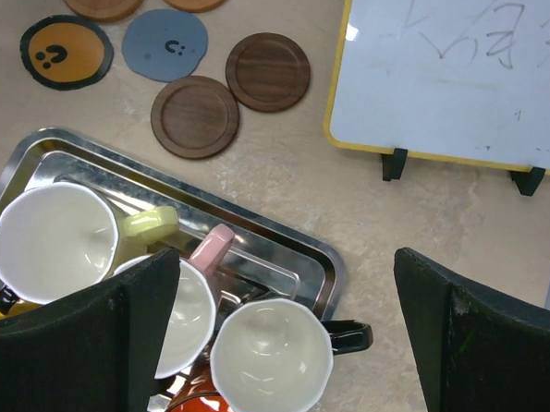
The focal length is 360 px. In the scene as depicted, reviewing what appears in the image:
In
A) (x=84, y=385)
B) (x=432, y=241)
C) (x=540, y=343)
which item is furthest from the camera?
(x=432, y=241)

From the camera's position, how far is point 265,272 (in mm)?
365

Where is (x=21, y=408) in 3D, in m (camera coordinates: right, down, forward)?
(-0.046, 0.037, 0.066)

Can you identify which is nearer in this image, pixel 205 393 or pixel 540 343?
pixel 540 343

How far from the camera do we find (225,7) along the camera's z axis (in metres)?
0.41

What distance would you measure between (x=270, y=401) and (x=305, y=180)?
21.3cm

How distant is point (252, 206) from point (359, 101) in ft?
0.48

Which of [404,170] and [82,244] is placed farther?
[404,170]

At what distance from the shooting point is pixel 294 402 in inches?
9.75

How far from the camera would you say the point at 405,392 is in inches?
13.94

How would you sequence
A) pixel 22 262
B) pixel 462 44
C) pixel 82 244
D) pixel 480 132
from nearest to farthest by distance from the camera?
1. pixel 22 262
2. pixel 82 244
3. pixel 462 44
4. pixel 480 132

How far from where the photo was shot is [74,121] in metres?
0.38

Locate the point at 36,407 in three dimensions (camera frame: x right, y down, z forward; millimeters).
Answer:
(-45, 38, 68)

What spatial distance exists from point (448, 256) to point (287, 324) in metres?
0.21

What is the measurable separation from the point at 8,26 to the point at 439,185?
0.48 meters

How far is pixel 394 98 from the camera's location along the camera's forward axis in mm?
339

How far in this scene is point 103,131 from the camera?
0.38 m

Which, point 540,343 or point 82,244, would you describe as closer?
point 540,343

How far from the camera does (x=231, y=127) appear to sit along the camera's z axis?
0.38 metres

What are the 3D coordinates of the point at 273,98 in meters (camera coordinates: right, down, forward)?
(-0.002, -0.114, 0.388)

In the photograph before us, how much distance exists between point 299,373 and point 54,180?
0.987 ft

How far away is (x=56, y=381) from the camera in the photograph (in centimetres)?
7.2

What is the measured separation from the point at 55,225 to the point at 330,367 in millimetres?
229
